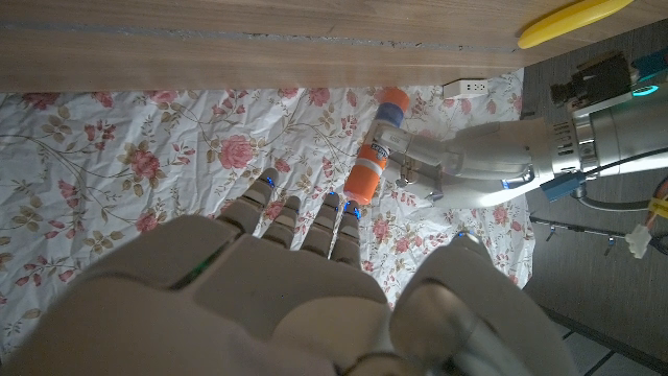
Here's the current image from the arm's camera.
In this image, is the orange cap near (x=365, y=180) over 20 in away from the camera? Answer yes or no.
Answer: No
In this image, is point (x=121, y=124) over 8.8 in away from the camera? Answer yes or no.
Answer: Yes
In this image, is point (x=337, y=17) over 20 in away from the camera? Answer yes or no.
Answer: No
